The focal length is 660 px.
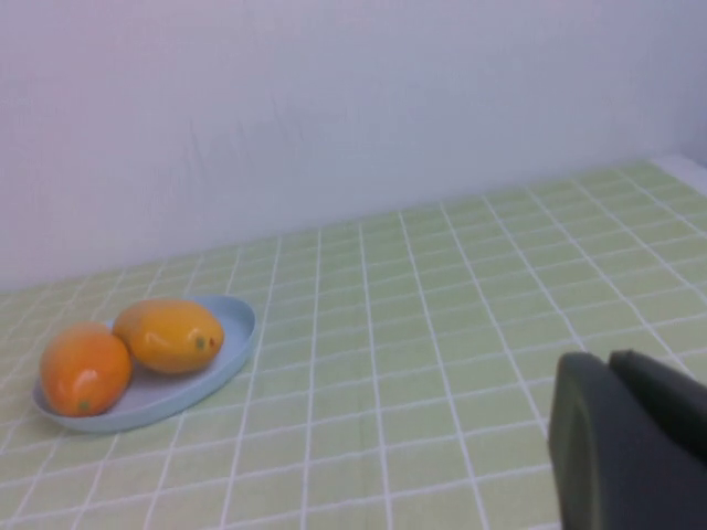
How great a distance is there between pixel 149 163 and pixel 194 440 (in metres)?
0.341

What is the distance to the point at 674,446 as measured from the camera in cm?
8.6

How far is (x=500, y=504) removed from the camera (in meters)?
0.331

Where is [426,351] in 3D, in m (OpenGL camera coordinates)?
(0.058, -0.055, -0.461)

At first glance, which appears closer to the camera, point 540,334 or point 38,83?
point 540,334

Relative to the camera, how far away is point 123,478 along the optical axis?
0.407 metres

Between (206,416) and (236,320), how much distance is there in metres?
0.116

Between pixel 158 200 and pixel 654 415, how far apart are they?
0.647 metres

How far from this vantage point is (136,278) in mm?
693

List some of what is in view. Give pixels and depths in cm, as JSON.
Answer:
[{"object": "blue plate", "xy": [227, 332], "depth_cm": 54.1}, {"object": "mangoes", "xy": [84, 368], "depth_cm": 45.7}]

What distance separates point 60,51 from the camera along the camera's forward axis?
61.7 centimetres

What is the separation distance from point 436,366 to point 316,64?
1.082 ft

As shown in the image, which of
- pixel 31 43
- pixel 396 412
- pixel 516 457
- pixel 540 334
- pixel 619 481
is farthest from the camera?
pixel 31 43

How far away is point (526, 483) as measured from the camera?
0.340 meters

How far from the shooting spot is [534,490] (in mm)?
334

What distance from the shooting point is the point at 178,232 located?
70.7cm

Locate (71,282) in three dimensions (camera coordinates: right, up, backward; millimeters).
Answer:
(-294, -10, -721)

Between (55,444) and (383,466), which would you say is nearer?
(383,466)
